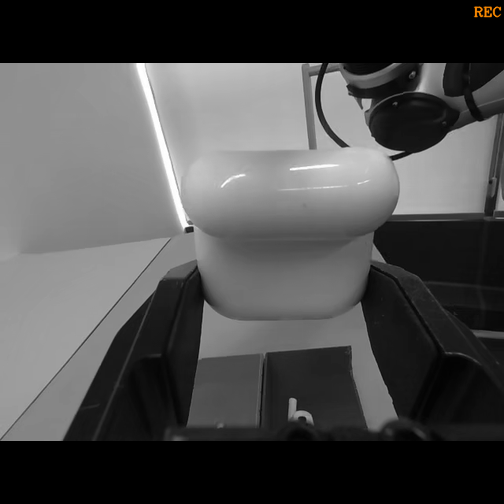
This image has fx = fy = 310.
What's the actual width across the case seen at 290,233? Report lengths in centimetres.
4.8 cm
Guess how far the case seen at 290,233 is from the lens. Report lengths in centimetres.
7.4 cm
